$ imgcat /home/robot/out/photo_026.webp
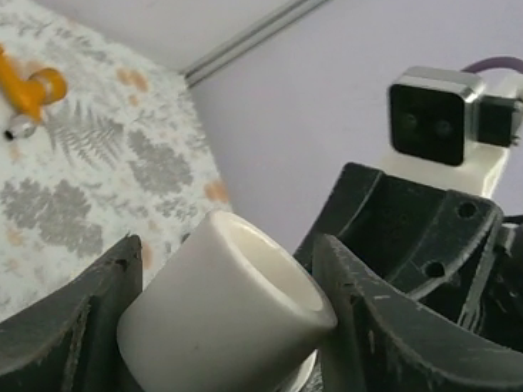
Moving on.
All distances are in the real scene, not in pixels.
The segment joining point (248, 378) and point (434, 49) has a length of thirty-three inches.
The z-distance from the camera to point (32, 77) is twenty-three inches.
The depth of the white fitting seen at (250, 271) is four inches.
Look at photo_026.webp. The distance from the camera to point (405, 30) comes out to thirty-five inches.
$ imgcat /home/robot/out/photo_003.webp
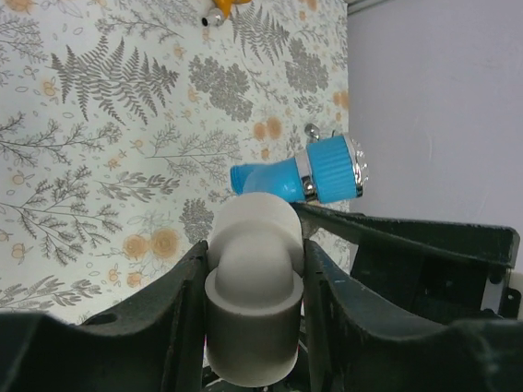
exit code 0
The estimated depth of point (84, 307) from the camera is fifteen inches.
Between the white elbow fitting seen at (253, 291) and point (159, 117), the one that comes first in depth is the white elbow fitting seen at (253, 291).
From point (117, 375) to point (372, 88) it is thirty-five inches.
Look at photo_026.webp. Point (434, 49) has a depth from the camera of thirty-four inches.
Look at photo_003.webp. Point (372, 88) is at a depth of thirty-four inches.
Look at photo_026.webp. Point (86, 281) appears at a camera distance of four inches.
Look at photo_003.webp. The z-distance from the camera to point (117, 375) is two inches.
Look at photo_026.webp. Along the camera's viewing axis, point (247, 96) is thirty-nine inches out.
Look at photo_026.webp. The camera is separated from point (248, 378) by four inches.
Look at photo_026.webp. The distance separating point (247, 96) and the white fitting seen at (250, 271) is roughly thirty-five inches.
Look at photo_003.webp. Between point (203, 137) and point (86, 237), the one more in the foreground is point (86, 237).
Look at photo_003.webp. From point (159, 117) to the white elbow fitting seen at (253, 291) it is fifteen inches.
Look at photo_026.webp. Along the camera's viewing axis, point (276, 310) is four inches out.
